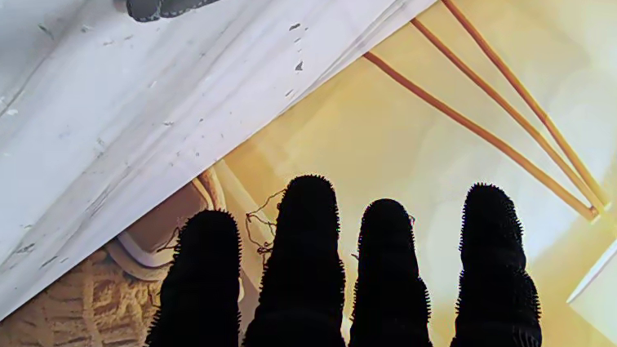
Let me know the depth of the spot at pixel (x=592, y=202). Roughly is fine.
0.52 meters
How distant is the spot at pixel (x=586, y=9) from the spot at pixel (x=473, y=89)? Roughly is fine.
0.24 meters
i need the depth for the spot at pixel (x=270, y=36)
Roughly is fine.
0.35 meters
